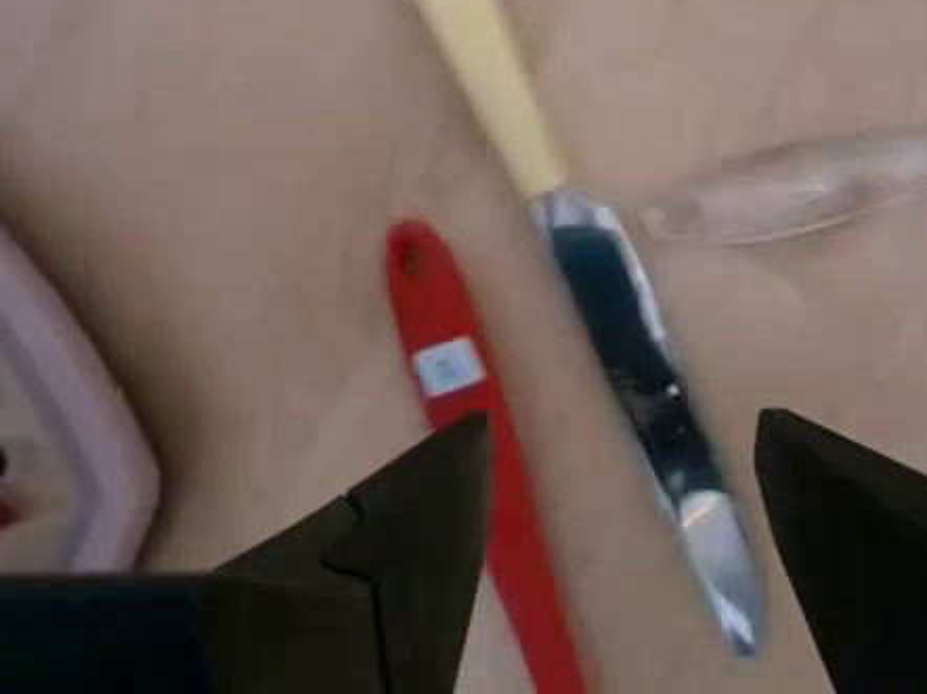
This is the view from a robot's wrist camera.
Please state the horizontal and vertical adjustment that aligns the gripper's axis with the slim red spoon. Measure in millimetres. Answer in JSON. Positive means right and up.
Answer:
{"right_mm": -18, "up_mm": -38}
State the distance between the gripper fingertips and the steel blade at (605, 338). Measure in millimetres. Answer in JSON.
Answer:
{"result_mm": 41}
